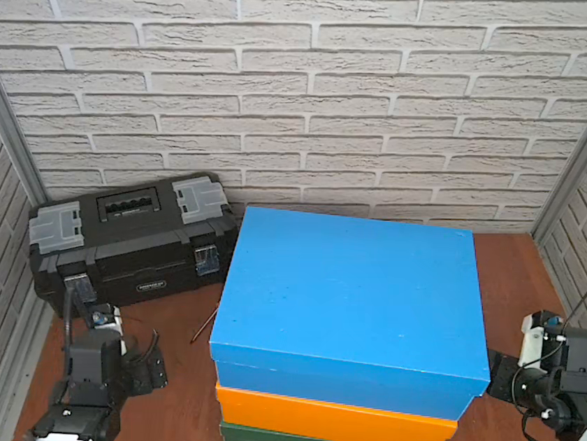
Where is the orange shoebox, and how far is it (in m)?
(353, 425), 0.682 m
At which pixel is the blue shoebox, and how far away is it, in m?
(288, 329), 0.633 m
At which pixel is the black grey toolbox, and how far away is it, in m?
(189, 224), 1.002 m
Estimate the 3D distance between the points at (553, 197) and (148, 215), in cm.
90.8
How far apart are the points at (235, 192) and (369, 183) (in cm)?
31.2
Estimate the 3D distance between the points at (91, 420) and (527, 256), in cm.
104.6
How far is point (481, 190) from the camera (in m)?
1.188
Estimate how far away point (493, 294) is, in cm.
112.5
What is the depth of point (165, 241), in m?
0.990
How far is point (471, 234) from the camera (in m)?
0.736
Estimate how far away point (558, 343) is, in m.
0.631
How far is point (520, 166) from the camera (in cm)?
112.9
